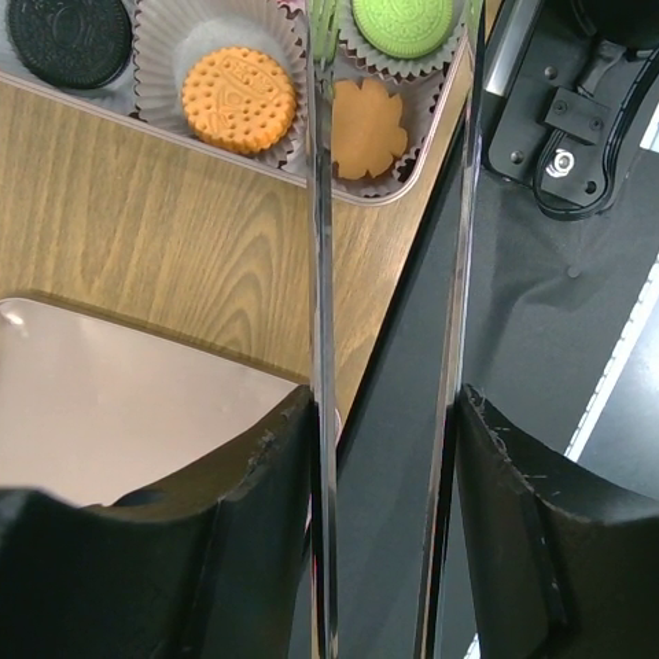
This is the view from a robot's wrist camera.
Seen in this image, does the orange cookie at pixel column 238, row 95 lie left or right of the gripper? left
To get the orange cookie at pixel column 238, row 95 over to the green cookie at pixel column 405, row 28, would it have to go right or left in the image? right
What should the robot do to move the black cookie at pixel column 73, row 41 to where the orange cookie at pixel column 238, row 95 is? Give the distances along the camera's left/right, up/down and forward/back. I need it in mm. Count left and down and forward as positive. (-68, 21, 6)
